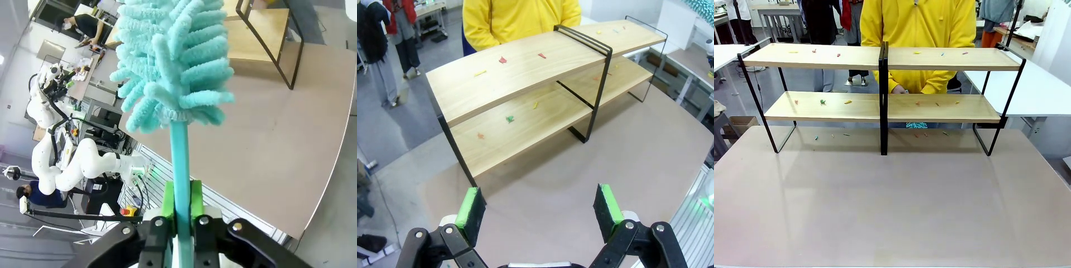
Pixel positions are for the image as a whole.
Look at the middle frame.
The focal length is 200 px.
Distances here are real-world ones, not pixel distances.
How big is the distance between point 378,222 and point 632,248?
6.097ft

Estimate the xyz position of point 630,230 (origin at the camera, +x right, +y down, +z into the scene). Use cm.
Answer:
(5.1, 5.0, 9.1)

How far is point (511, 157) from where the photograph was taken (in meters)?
0.493

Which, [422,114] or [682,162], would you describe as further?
[422,114]

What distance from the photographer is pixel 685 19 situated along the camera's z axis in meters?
1.365

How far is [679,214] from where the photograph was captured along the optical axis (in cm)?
64.3

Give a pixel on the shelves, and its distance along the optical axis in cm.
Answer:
(525, 73), 39.7 cm

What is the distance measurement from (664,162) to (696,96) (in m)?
2.443

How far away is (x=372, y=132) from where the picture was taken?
1818mm

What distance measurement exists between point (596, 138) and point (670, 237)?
668 mm

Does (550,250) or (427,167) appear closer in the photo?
(550,250)

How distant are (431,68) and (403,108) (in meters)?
0.878

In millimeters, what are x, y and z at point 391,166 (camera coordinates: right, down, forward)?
(-1346, 278, 1550)

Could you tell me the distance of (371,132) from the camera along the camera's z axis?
1.811 metres

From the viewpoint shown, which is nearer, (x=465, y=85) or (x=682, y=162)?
(x=465, y=85)

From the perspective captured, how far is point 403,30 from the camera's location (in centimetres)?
198.1

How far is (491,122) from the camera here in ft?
1.844

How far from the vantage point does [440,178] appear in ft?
2.030
